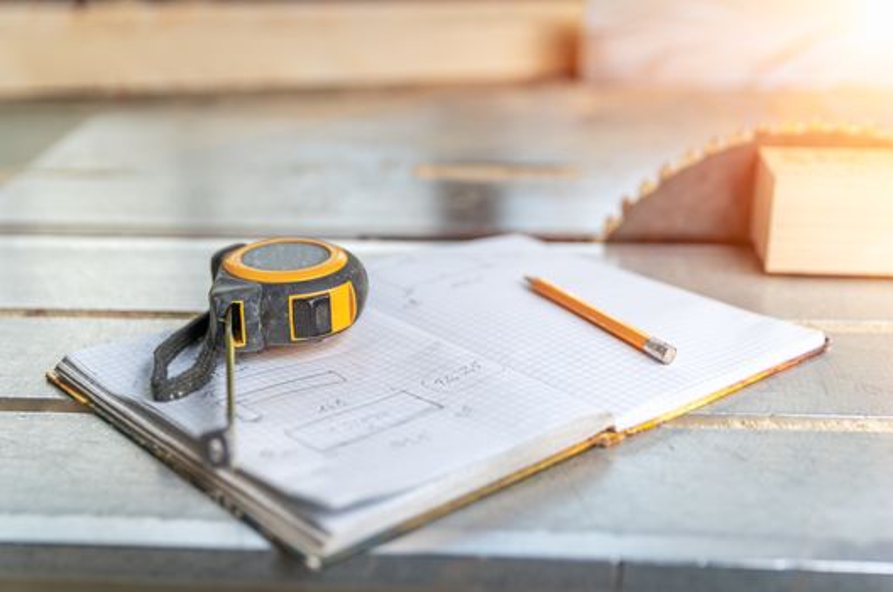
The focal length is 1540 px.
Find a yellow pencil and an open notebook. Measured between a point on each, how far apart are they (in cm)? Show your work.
Yellow pencil: pixel (604, 320), depth ≈ 61.4 cm
Open notebook: pixel (437, 393), depth ≈ 55.1 cm
Offset in the image plane ≈ 7.1 cm
Depth offset = 61.4 - 55.1 = 6.3 cm
Total distance = √(offset in the image plane² + depth offset²) = √(7.1² + 6.3²) = 9.5 cm
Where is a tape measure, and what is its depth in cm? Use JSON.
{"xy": [262, 312], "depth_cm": 56.4}
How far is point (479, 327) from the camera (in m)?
0.62
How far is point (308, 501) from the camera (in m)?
0.48
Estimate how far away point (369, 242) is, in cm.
79.4
